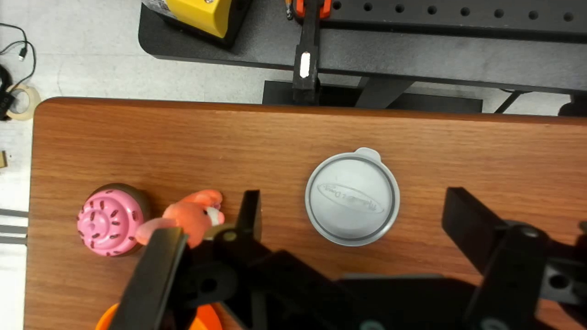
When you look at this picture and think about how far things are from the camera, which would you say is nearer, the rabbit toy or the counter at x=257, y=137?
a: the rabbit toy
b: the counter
a
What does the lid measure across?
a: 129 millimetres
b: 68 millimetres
b
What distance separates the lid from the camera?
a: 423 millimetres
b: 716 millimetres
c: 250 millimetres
c
